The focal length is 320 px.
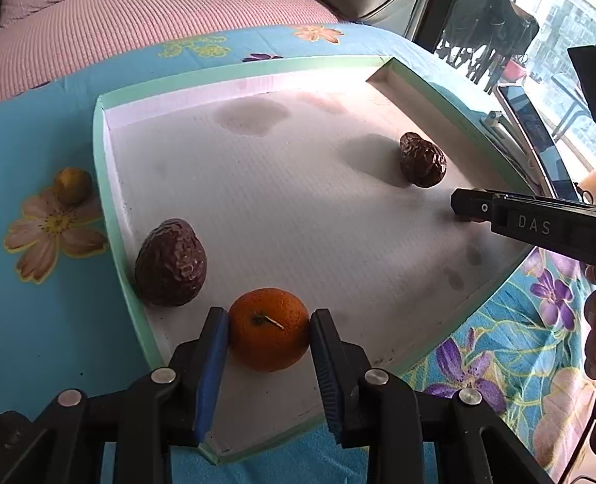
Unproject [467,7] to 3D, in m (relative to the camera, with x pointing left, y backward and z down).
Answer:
(-0.678, -0.831, -0.873)

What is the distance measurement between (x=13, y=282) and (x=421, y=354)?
0.224m

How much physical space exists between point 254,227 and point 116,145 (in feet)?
0.394

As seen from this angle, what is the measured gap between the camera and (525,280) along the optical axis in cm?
20.5

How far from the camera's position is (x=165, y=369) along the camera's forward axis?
0.249 ft

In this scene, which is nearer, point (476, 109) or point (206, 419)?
point (206, 419)

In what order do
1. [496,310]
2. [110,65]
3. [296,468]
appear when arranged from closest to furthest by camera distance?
[296,468] < [496,310] < [110,65]

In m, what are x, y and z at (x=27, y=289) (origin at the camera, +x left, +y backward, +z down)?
(0.150, -0.128, 0.029)

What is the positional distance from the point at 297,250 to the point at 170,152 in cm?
10.9

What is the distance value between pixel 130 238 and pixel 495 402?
23.5cm

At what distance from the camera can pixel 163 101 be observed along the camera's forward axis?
20.6cm

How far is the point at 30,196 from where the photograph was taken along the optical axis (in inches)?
6.23

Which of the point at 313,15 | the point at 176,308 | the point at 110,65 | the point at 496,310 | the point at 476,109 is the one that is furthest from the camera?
the point at 313,15

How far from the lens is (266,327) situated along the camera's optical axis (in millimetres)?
114

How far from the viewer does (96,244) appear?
6.05 inches

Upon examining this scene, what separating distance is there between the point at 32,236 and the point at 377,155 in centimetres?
25.0

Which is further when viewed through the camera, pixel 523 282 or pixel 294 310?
pixel 523 282

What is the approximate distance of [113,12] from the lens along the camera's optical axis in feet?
1.059

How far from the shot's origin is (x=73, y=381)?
0.367ft

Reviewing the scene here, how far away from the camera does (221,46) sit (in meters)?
0.296

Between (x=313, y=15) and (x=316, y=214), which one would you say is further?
(x=313, y=15)

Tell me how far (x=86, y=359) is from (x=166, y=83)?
0.192m

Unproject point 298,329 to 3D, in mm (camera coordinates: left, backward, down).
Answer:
(0, -118, 34)
